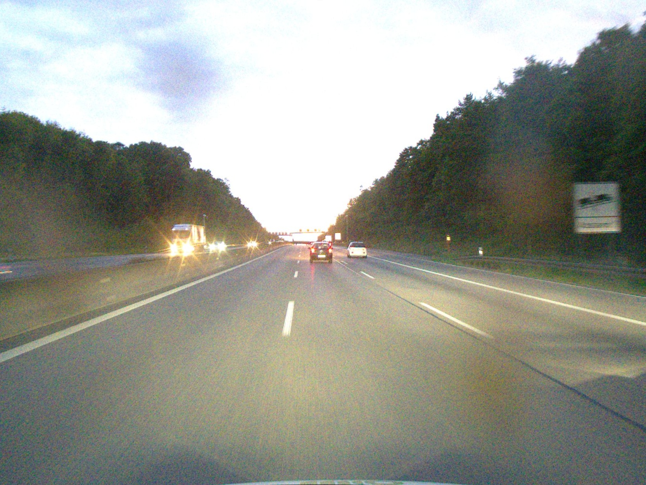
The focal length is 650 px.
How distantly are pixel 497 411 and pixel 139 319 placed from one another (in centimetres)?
847

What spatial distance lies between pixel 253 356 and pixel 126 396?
2.52m

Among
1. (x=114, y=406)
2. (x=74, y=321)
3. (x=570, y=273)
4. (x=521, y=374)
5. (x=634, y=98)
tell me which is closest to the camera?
(x=114, y=406)

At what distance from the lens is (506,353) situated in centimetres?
934

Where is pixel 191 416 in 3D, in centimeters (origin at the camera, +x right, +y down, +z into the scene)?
(-116, 146, 575)

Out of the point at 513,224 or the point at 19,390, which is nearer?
the point at 19,390

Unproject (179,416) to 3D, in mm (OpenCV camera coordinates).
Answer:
(-1275, 1473, 5800)

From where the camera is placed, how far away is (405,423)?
221 inches

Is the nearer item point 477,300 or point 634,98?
point 477,300

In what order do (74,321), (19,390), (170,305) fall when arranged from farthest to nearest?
(170,305), (74,321), (19,390)

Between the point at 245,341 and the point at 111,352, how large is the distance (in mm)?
2067

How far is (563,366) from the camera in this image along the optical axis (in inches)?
331

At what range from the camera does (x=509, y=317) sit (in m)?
14.0

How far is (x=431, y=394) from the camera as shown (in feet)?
21.8

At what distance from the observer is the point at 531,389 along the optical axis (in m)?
7.02

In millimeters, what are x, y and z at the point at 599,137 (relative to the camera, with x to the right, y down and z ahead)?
(19154, -6911, 45303)

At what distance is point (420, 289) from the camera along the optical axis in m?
21.9

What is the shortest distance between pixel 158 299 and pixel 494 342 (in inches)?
382

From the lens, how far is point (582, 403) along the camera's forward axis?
6418 mm

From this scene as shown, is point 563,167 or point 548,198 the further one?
point 548,198

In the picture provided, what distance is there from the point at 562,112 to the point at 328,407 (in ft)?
175

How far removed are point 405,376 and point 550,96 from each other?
6470 centimetres

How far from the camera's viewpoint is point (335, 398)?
256 inches
